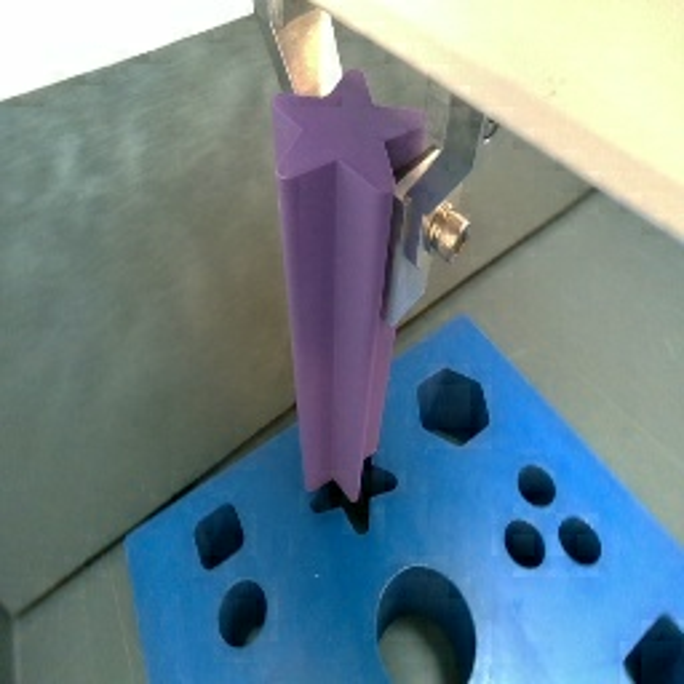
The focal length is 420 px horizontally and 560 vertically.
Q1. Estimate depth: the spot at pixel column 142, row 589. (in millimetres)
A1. 200 mm

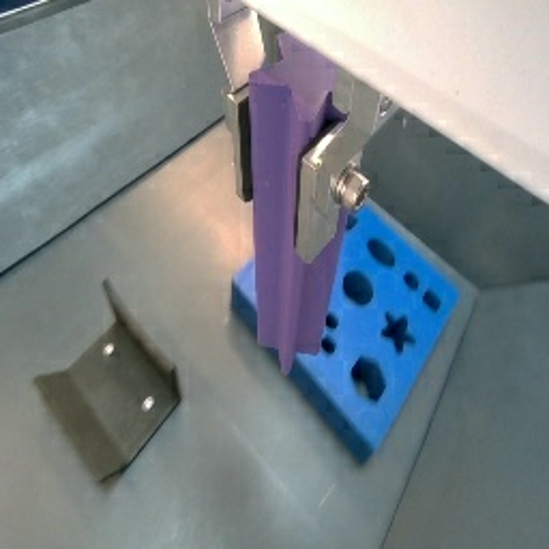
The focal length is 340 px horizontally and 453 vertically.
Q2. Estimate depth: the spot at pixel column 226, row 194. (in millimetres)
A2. 568 mm

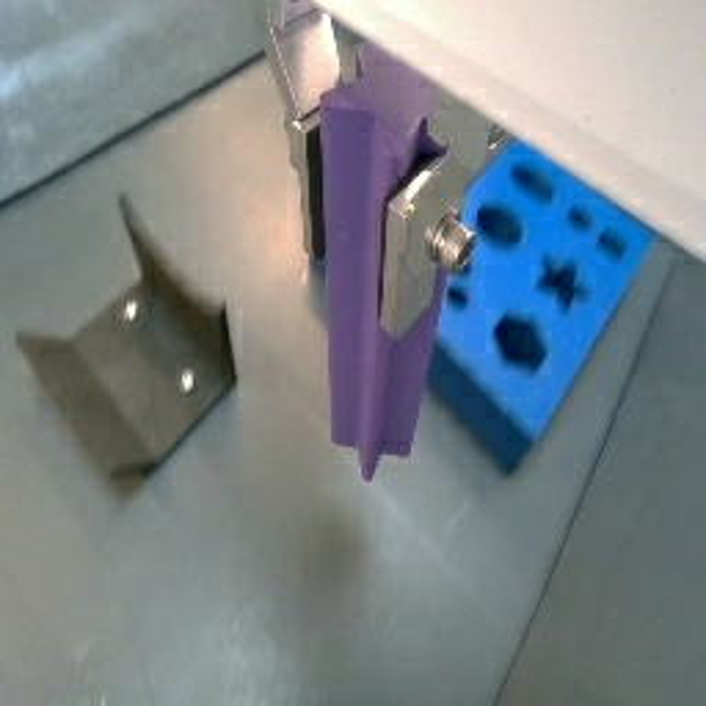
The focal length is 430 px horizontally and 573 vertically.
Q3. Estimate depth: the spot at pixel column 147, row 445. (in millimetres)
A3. 316 mm

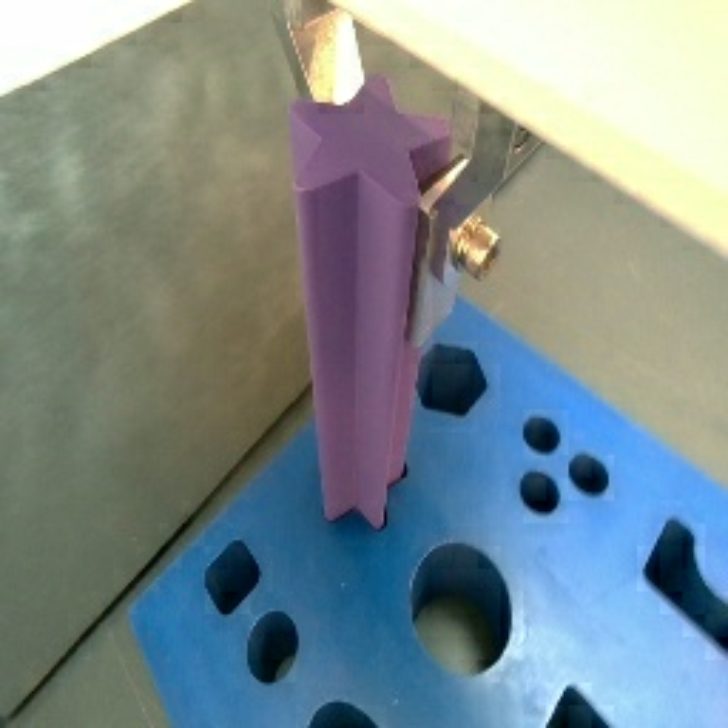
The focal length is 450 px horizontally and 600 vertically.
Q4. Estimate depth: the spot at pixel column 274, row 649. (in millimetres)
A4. 210 mm

